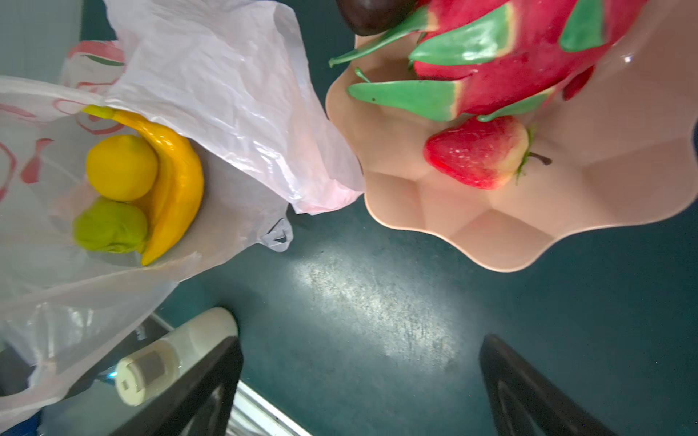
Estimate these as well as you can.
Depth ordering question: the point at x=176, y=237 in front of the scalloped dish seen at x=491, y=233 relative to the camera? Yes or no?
No.

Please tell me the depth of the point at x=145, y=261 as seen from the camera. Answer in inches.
Somewhere near 13.5 inches.

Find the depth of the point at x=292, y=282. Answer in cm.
Roughly 31.8 centimeters.

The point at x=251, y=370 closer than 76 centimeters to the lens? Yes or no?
Yes.

